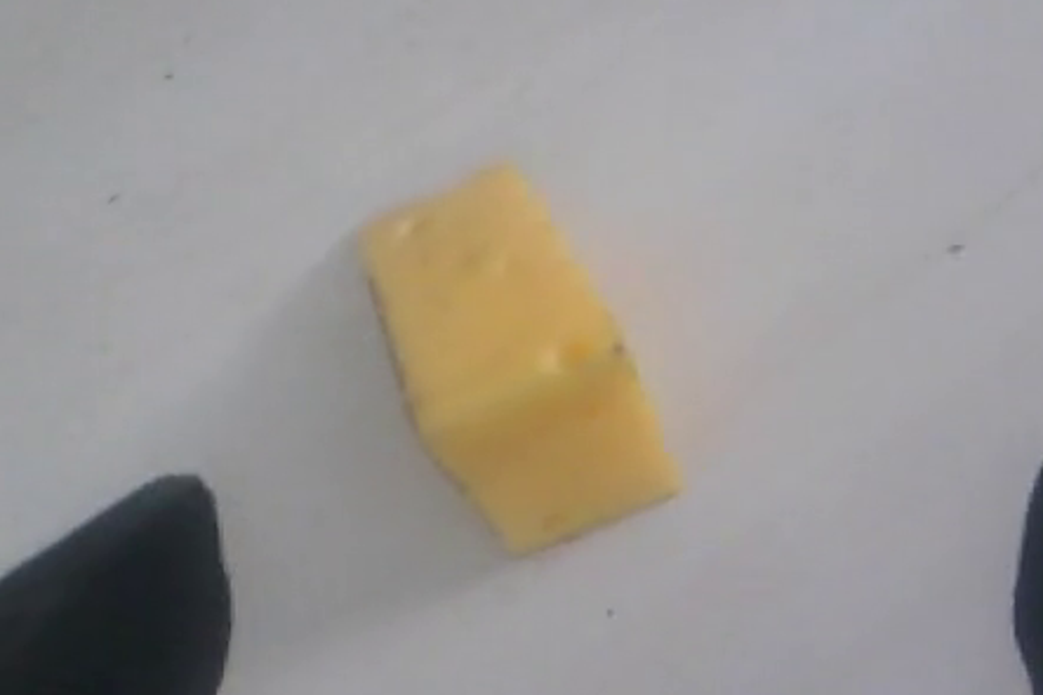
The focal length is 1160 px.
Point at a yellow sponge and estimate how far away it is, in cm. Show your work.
Pixel: (514, 361)
Endpoints: (409, 409), (612, 316)
Size in pixels = √((612 - 409)² + (409 - 316)²) = 223 px
Physical size ≈ 3.4 cm
Depth = focal length × physical size / size in pixels = 1160 × 3.4 / 223 = 17.7 cm
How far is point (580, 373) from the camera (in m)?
0.17
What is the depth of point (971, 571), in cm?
20.4
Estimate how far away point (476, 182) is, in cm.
22.8
